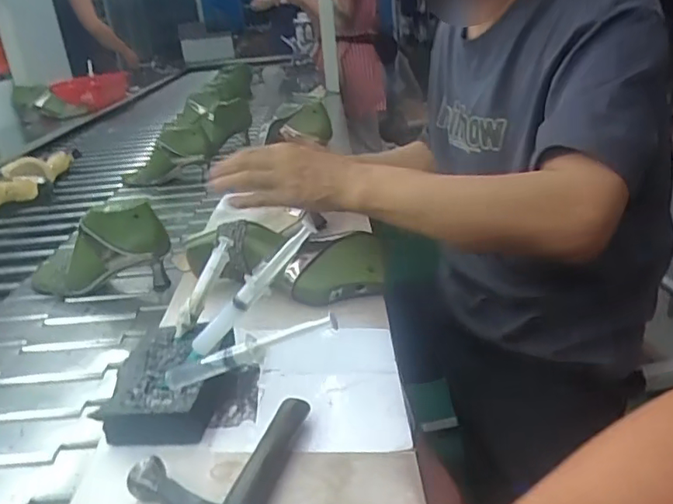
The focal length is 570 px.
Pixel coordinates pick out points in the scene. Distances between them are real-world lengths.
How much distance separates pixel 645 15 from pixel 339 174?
14.28 inches

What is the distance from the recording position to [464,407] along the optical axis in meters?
0.790

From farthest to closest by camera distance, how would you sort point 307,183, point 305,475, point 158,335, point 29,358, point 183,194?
point 183,194 → point 29,358 → point 307,183 → point 158,335 → point 305,475

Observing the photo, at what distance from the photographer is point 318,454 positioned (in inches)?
16.70

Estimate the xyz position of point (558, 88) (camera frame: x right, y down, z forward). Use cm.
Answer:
(24.1, -17.9, 61.5)

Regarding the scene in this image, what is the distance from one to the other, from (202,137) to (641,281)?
0.930 meters

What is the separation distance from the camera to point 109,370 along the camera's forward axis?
0.641 meters

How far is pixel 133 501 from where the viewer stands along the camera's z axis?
397 millimetres

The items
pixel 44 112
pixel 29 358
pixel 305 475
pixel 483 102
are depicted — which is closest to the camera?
pixel 305 475

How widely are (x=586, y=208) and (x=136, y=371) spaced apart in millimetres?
455

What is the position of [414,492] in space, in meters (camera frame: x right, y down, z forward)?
(0.054, 0.165, 0.388)

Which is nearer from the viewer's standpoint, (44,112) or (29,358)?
(29,358)

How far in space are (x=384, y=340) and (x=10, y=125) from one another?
2.046 m

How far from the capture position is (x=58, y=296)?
32.16 inches

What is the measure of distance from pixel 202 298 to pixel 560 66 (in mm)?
457

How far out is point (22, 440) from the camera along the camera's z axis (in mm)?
544

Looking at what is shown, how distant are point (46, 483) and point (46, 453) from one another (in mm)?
42

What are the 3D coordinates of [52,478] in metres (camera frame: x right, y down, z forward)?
(-0.252, 0.201, 0.501)

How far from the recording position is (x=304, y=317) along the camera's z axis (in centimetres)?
62.2

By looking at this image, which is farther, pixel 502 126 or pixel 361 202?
pixel 502 126

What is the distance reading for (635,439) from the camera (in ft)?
1.046

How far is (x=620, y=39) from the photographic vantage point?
59.5cm

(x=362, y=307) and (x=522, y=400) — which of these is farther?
(x=522, y=400)
